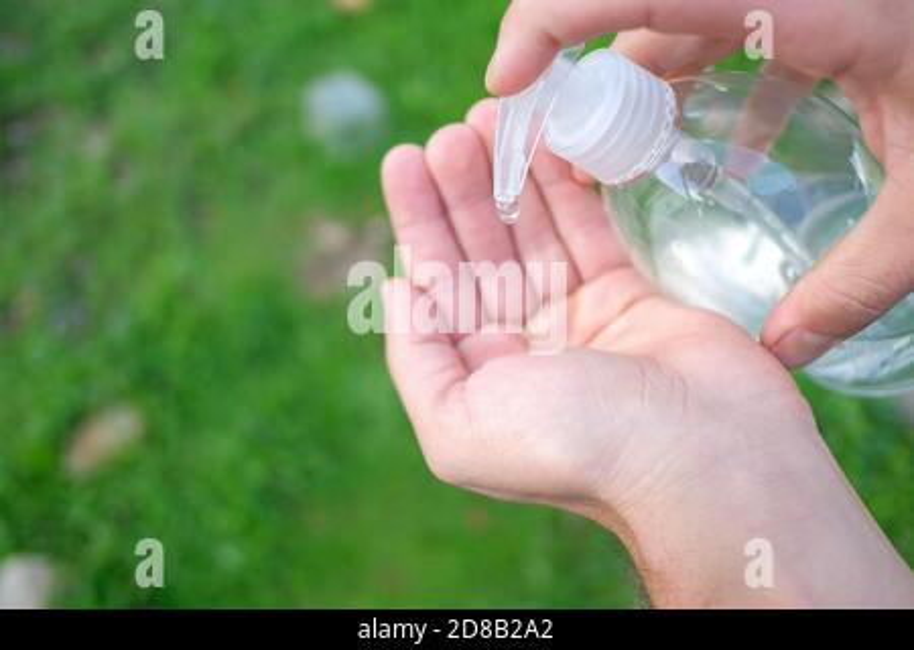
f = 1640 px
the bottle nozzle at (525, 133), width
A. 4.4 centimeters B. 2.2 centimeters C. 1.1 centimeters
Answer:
C
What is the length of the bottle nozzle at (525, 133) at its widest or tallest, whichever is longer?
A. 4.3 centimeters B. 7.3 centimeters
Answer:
A
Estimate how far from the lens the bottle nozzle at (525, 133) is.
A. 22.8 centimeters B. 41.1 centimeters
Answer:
B
